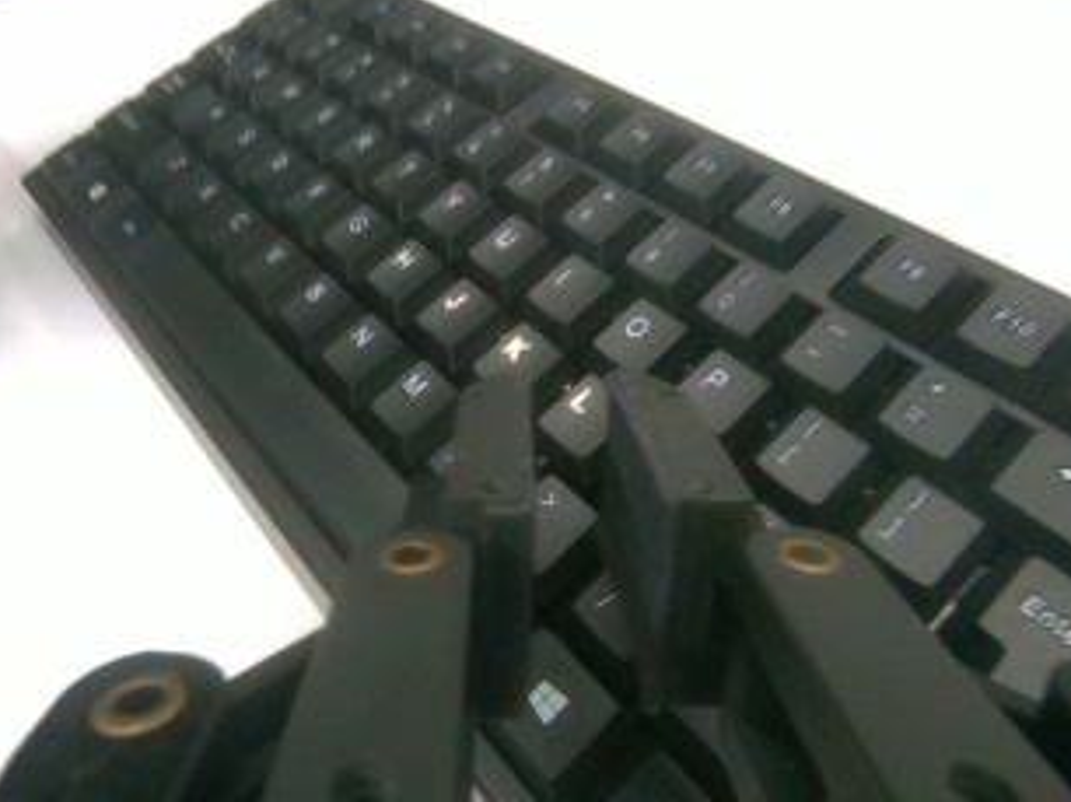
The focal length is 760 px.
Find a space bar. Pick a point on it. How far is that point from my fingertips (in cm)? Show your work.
Where the fingertips would meet: pixel (559, 426), depth ≈ 11.2 cm
Space bar: pixel (334, 471), depth ≈ 14.6 cm
Ahead = object depth − fingertip depth = 14.6 − 11.2 = 3.4 cm
Right of the fingertips ≈ -4.0 cm
Down from the fingertips ≈ 1.1 cm
Total distance = √(ahead² + right² + down²) = √(3.4² + (-4.0)² + 1.1²) = 5.4 cm
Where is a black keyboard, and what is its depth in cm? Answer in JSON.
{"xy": [379, 215], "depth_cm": 18.6}
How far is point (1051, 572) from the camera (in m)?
0.107
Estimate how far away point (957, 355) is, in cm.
12.9
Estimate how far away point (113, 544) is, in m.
0.169
